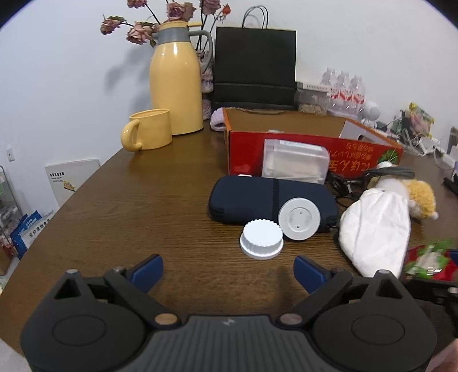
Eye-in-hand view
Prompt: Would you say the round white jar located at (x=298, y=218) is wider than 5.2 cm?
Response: No.

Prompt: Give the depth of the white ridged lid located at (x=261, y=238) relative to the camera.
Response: ~18.3 cm.

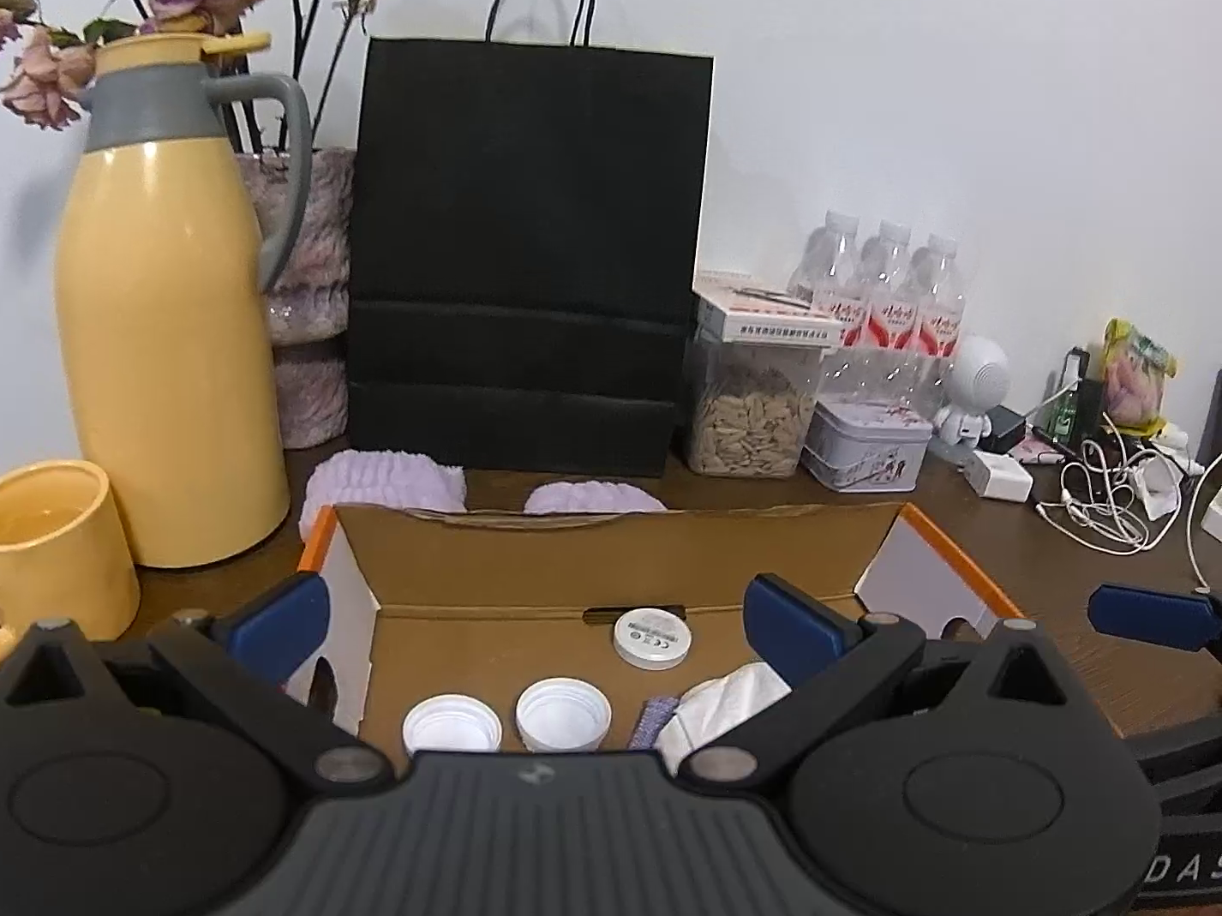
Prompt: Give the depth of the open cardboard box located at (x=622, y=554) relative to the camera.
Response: ~32.3 cm.

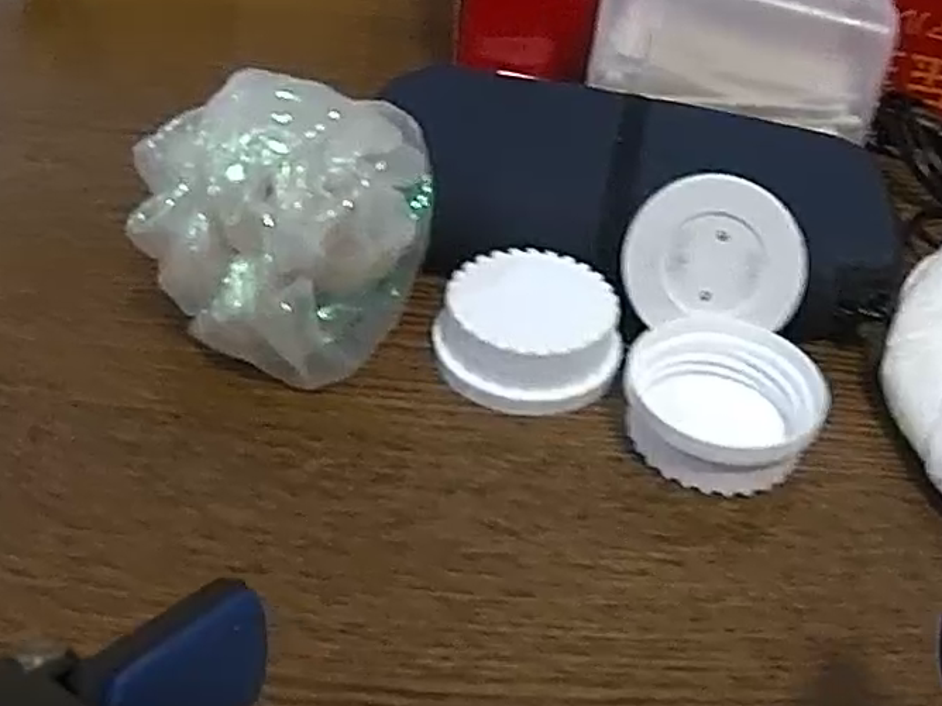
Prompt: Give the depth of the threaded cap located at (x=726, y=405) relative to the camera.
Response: ~20.7 cm.

